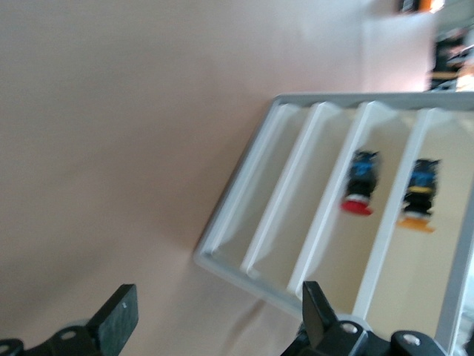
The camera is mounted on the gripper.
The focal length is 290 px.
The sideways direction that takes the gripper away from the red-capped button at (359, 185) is left.
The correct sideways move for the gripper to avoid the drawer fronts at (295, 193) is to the left.
